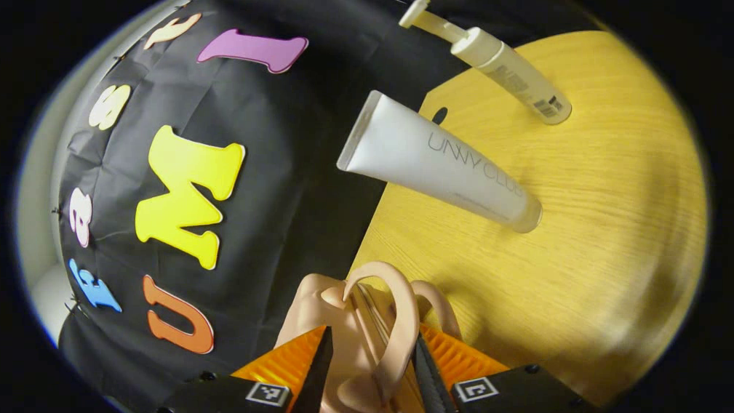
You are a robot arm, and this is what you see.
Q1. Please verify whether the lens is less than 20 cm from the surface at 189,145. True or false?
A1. False.

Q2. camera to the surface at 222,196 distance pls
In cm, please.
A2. About 43.9 cm.

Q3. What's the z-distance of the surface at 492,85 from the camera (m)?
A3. About 0.323 m.

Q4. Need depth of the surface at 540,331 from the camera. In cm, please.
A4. About 11.9 cm.

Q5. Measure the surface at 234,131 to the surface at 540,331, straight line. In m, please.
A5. About 0.616 m.

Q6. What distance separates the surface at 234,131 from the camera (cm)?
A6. About 43.1 cm.

